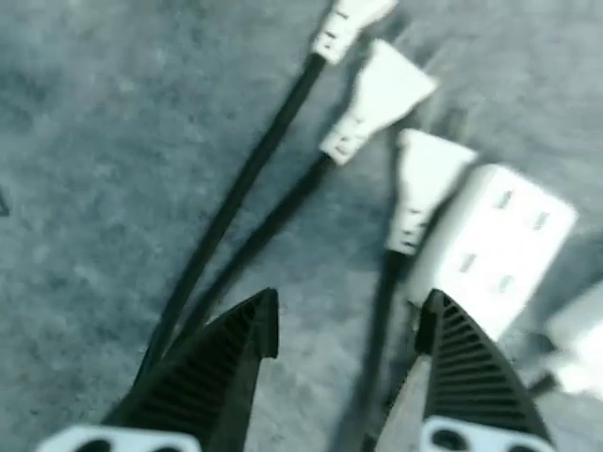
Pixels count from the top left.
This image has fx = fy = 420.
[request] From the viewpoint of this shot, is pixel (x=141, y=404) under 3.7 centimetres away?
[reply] no
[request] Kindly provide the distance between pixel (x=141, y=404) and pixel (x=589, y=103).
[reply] 165 millimetres
